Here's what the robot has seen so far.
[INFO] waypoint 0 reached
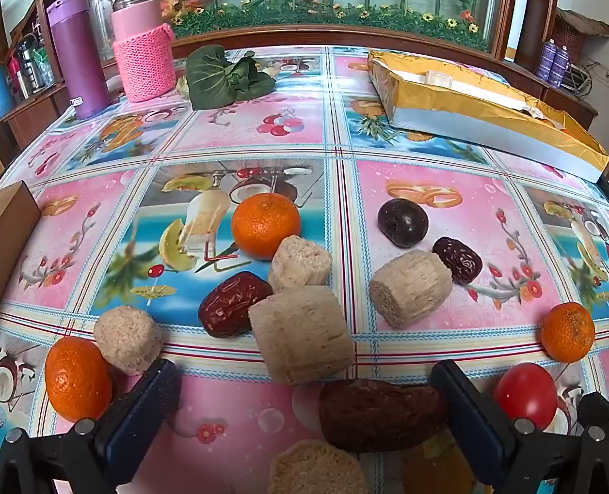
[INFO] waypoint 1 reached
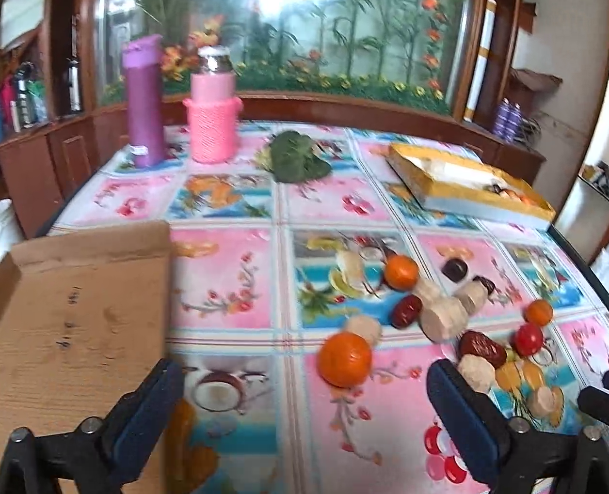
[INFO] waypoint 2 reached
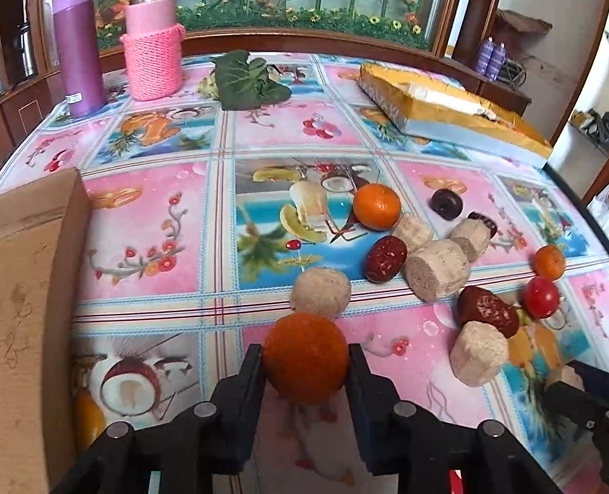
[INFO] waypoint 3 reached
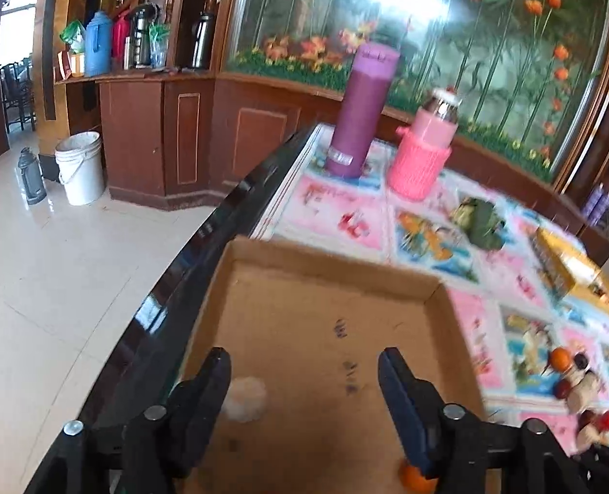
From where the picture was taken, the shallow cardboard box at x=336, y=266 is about 0.259 m away.
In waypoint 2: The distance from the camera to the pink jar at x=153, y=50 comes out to 0.284 m.
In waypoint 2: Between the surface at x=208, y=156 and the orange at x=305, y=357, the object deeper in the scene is the surface at x=208, y=156.
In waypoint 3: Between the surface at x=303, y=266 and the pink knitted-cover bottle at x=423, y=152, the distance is 0.289 m.
